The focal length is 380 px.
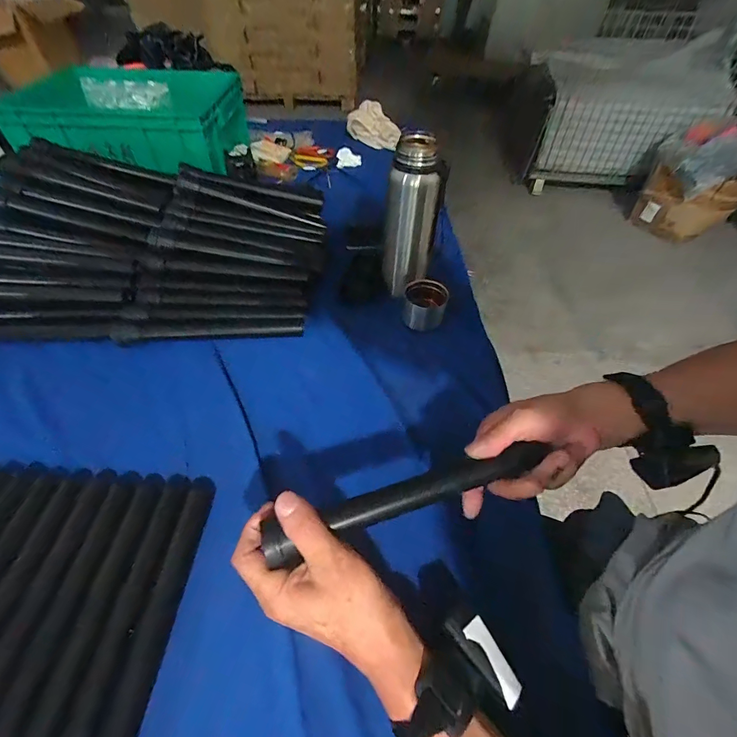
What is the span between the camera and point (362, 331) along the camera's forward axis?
537 mm

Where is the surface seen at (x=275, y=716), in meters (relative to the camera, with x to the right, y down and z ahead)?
(-0.070, 0.261, 0.282)

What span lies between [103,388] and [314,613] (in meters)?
0.388

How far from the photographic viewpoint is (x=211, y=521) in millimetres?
372

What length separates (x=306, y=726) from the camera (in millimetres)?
277

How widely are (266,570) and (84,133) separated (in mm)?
901

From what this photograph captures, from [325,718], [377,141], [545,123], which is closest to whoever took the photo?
[325,718]

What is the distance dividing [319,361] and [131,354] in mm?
246

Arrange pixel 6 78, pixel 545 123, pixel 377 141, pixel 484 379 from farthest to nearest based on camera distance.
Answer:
pixel 545 123 > pixel 6 78 > pixel 377 141 > pixel 484 379

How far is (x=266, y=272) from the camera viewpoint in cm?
57.3

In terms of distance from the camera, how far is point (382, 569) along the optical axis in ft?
1.099

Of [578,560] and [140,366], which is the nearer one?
[578,560]

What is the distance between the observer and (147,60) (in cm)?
136.4

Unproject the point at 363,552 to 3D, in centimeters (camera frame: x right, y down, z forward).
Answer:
(-0.4, 16.8, 34.3)

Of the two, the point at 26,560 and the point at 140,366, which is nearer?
the point at 26,560

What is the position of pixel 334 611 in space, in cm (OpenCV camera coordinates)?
(-2.3, 16.3, 25.2)

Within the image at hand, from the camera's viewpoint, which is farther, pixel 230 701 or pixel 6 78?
pixel 6 78

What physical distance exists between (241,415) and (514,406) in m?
0.303

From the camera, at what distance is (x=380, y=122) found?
0.980m

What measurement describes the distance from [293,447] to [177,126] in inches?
26.52

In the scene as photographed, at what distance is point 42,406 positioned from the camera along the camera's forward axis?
0.442 m

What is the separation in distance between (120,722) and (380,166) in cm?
103.4

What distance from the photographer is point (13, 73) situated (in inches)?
51.12
